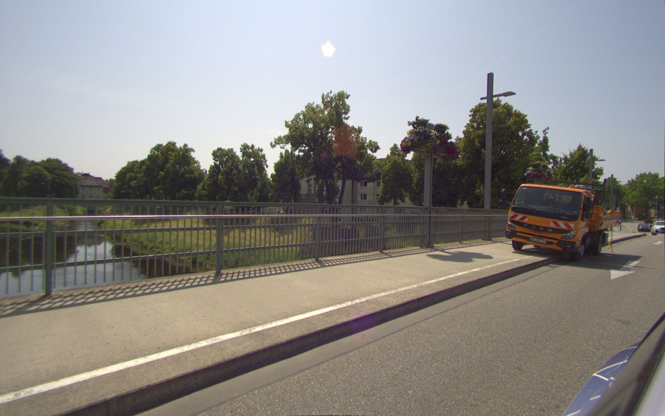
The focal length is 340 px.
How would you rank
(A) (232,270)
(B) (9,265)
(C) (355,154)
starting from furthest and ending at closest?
(C) (355,154), (A) (232,270), (B) (9,265)

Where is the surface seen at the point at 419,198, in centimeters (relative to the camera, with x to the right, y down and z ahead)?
(1369, -75, 5143)

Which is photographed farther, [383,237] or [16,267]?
[383,237]

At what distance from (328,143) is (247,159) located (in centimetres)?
2742

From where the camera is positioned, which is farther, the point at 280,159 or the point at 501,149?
the point at 280,159

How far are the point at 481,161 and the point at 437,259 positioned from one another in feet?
124

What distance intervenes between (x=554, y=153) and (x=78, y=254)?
69.1 metres

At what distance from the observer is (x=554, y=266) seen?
30.0 ft

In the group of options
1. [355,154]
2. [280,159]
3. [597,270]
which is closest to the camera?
[597,270]

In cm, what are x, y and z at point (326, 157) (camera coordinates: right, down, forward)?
(-22, -635, 4898)

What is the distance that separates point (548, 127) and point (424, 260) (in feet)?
202

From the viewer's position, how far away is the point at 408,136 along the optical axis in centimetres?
1100

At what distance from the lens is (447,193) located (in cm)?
4606

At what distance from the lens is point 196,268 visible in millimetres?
44535

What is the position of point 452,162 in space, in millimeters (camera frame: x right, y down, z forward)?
(16900, -5437, 46755)

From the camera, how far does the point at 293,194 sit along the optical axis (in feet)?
219

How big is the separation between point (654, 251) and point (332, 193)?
4015cm

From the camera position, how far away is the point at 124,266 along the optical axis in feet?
17.2

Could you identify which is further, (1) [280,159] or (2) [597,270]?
(1) [280,159]

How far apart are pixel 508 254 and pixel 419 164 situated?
4278cm

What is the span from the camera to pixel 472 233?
13.7m

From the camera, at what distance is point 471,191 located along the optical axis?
4367 cm

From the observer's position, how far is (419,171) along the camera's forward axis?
4946 centimetres
